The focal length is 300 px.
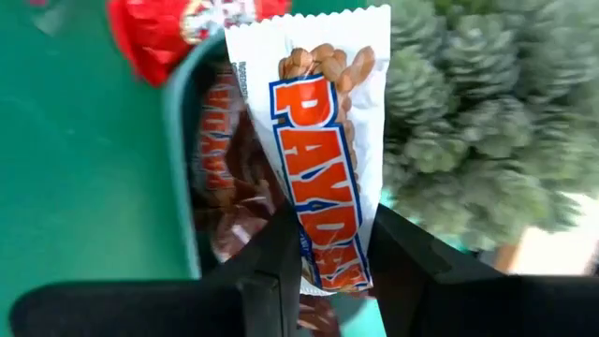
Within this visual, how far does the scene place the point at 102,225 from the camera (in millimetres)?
140

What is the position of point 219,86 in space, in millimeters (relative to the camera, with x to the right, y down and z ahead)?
(-35, -35, 133)

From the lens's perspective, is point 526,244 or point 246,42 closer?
point 246,42

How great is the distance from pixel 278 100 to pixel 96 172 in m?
0.104

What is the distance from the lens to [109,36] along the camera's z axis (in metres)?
0.125

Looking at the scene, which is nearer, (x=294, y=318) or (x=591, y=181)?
(x=294, y=318)

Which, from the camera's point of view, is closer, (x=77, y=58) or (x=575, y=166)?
(x=575, y=166)

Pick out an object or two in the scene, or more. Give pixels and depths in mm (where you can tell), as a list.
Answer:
- shiny red candy [153,34]: 119 mm
- pale blue basket [182,168]
- candy bar [322,153]: 78 mm

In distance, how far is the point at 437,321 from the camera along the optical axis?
0.056 metres

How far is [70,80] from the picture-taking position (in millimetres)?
121

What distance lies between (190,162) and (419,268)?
0.108 m

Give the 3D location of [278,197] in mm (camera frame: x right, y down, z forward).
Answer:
(-11, 15, 155)

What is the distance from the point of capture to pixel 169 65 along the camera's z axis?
0.129 meters

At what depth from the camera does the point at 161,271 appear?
162mm

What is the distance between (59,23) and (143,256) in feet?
0.356

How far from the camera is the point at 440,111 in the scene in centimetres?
10.3

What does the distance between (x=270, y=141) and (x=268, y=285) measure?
0.127 feet

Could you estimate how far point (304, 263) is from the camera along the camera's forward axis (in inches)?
3.60
